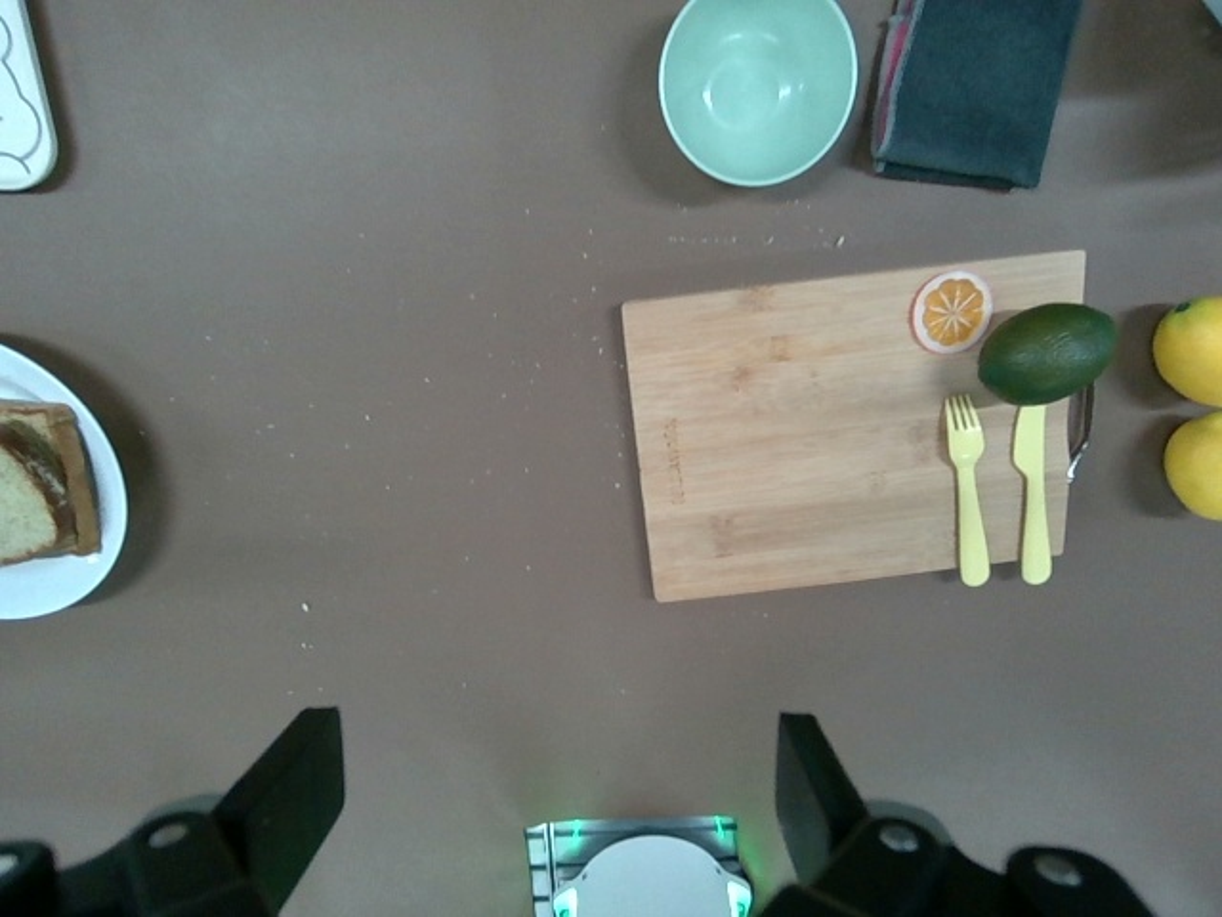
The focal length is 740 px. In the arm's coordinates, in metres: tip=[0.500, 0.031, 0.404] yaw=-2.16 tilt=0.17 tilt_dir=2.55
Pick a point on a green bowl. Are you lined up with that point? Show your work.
Green bowl: pixel (757, 75)
Spot straight below the gripper: (594, 389)
Gap right in the image: about 0.109 m
Gap up in the image: about 0.208 m
Image right, in the arm's axes = (cos(yaw), sin(yaw)) = (cos(-2.16), sin(-2.16)) = (-0.556, -0.831)
Image up, in the arm's axes = (-sin(yaw), cos(yaw)) = (0.831, -0.556)
Move = gap right * image right + gap up * image up = 0.109 * (-0.556, -0.831) + 0.208 * (0.831, -0.556) = (0.112, -0.206) m
New position = tip + move = (0.500, 0.031) + (0.112, -0.206) = (0.612, -0.175) m
Distance to move = sqrt(0.112^2 + (-0.206)^2) = 0.234 m
Lined up (within 0.02 m)? 0.234 >= 0.02, so no
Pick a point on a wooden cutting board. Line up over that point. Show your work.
Wooden cutting board: pixel (787, 400)
Spot straight below the gripper: (594, 389)
Gap right in the image: about 0.141 m
Gap up in the image: about -0.008 m
Image right, in the arm's axes = (cos(yaw), sin(yaw)) = (cos(-2.16), sin(-2.16)) = (-0.556, -0.831)
Image up, in the arm's axes = (-sin(yaw), cos(yaw)) = (0.831, -0.556)
Move = gap right * image right + gap up * image up = 0.141 * (-0.556, -0.831) + (-0.008) * (0.831, -0.556) = (-0.085, -0.113) m
New position = tip + move = (0.500, 0.031) + (-0.085, -0.113) = (0.415, -0.082) m
Distance to move = sqrt((-0.085)^2 + (-0.113)^2) = 0.141 m
Lined up before moving (within 0.02 m)? 0.141 >= 0.02, so no
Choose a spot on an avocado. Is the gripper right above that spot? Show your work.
Avocado: pixel (1051, 348)
Spot straight below the gripper: (594, 389)
Gap right in the image: about 0.296 m
Gap up in the image: about 0.036 m
Image right, in the arm's axes = (cos(yaw), sin(yaw)) = (cos(-2.16), sin(-2.16)) = (-0.556, -0.831)
Image up, in the arm's axes = (-sin(yaw), cos(yaw)) = (0.831, -0.556)
Move = gap right * image right + gap up * image up = 0.296 * (-0.556, -0.831) + 0.036 * (0.831, -0.556) = (-0.135, -0.266) m
New position = tip + move = (0.500, 0.031) + (-0.135, -0.266) = (0.365, -0.235) m
Distance to move = sqrt((-0.135)^2 + (-0.266)^2) = 0.298 m
Lined up (within 0.02 m)? 0.298 >= 0.02, so no
